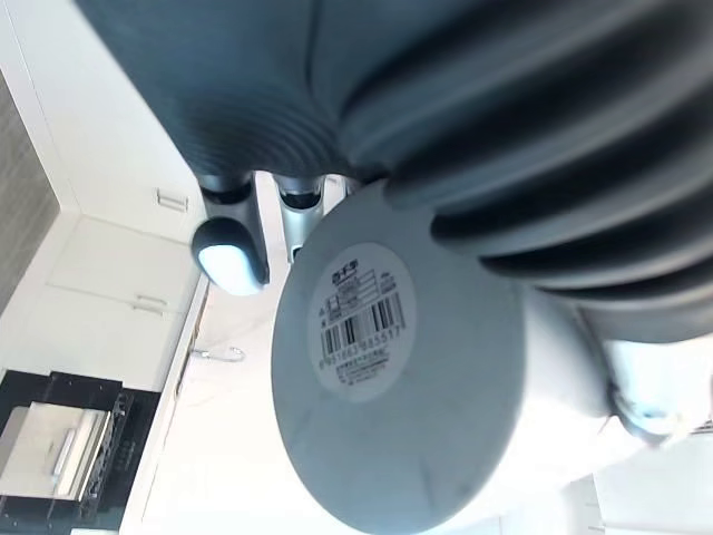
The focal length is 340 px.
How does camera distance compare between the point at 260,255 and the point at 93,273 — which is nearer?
the point at 260,255

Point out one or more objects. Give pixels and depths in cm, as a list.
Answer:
- barcode label (362, 323): 8.9 cm

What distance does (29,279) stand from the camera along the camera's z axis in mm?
1317

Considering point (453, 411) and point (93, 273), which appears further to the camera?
point (93, 273)

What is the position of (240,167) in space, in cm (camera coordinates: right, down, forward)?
(-3.4, -2.9, 9.0)

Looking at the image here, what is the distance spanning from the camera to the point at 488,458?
0.207 feet

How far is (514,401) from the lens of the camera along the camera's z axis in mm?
61

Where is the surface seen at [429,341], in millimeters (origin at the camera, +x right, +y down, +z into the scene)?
(14, 14, 75)

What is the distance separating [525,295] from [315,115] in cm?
5.1

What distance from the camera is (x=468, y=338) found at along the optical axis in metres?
0.069

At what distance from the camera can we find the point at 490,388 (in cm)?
6.4

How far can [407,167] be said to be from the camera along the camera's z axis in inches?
2.32

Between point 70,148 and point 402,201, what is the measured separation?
181.1cm

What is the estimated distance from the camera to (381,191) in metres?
0.092

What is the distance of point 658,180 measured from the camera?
4.6 centimetres

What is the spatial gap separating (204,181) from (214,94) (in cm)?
4.3

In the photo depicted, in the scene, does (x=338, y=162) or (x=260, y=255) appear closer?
(x=338, y=162)

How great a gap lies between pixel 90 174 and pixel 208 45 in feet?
6.011
